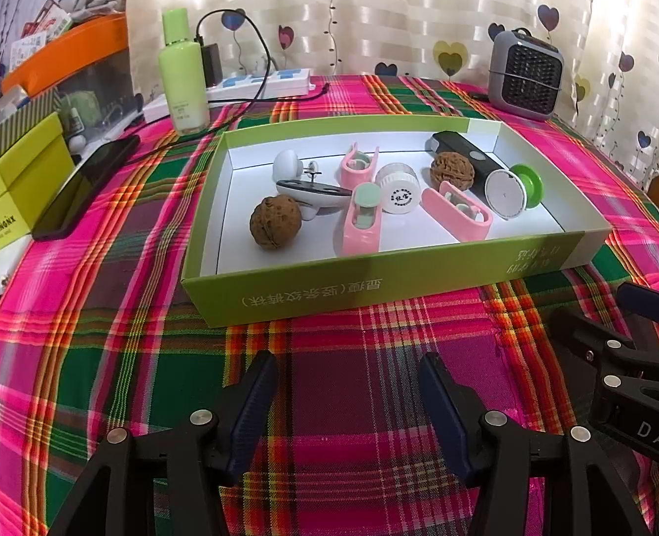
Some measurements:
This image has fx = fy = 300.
| camera depth of point 268,24 | 40.7 cm. |
| the walnut @ 274,221 range from camera | 15.1 cm. |
| the green box @ 298,290 depth | 12.4 cm. |
| closer to camera (point 430,348 vs point 343,95) | Point 430,348. |
| camera depth of point 149,171 | 25.0 cm. |
| real distance the green box @ 298,290 to the plaid bench @ 373,389 | 5.1 cm. |
| camera-to-plaid bench @ 373,389 distance | 11.6 cm. |
